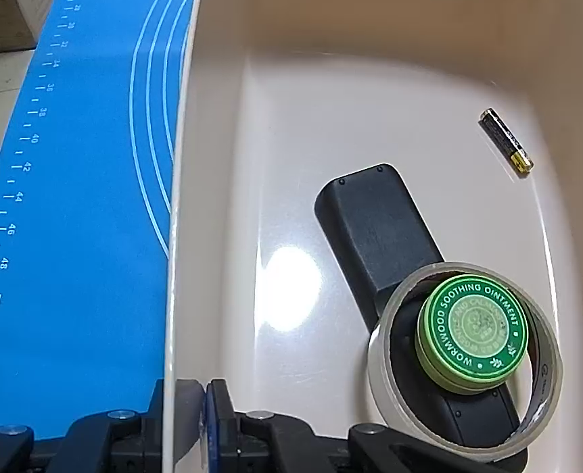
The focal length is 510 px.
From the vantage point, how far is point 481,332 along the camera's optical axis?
0.193 meters

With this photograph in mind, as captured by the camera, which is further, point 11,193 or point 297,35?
point 297,35

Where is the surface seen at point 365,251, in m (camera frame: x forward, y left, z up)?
(0.229, -0.034, -0.006)

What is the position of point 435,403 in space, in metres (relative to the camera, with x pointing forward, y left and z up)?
(0.195, -0.061, -0.067)

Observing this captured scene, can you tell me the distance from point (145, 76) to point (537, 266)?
9.81 inches

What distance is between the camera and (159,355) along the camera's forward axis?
217 mm

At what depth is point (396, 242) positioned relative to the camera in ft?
0.765

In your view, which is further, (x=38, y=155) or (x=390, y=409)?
(x=38, y=155)

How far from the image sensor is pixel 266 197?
25.1cm

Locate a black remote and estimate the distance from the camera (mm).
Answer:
[379, 229], 235 mm

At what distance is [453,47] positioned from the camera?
29.1 cm

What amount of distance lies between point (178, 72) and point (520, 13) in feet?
0.696

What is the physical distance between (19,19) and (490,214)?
0.916 meters

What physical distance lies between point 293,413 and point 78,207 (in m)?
0.149

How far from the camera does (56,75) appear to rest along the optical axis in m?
0.282

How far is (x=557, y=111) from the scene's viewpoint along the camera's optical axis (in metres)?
0.265

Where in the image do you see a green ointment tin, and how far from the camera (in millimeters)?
(471, 334), 192 millimeters

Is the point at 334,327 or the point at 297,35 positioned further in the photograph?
the point at 297,35

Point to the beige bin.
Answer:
(193, 168)

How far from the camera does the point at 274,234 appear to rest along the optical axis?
24.4 cm

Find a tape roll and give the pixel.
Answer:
[385,371]

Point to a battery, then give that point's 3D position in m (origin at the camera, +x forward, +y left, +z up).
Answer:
(507, 151), at (0.277, -0.129, 0.050)
